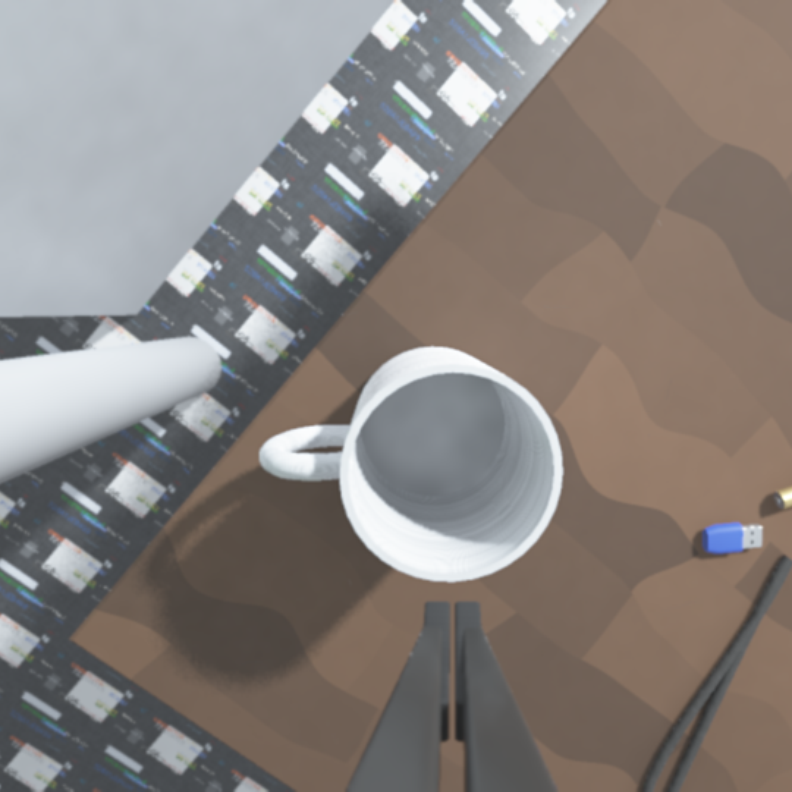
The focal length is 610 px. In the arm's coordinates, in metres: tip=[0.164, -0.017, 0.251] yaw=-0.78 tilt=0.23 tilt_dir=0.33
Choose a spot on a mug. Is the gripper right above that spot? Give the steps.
Mug: at (436, 465)
Where the gripper would land: (415, 441)
Error right in the picture: about 0.011 m
Error up in the picture: about -0.013 m
Picture right, in the arm's axes = (cos(yaw), sin(yaw)) = (cos(-0.78), sin(-0.78)) = (0.711, -0.703)
Picture up, in the arm's axes = (-sin(yaw), cos(yaw)) = (0.703, 0.711)
Move = error right * picture right + error up * picture up = 0.011 * (0.711, -0.703) + (-0.013) * (0.703, 0.711) = (-0.001, -0.017) m
Goal = tip + move = (0.164, -0.017) + (-0.001, -0.017) = (0.163, -0.034) m
Length of the move = sqrt((-0.001)^2 + (-0.017)^2) = 0.017 m
Lined up (within 0.02 m)? 0.017 < 0.02, so yes
